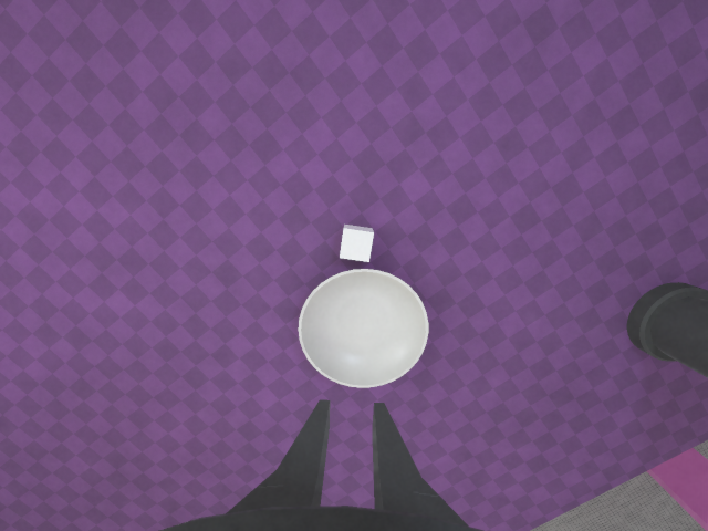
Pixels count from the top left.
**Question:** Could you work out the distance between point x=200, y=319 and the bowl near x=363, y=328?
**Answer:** 7.5 in

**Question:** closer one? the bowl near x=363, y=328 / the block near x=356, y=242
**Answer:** the block

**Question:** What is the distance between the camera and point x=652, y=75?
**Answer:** 11.8 in

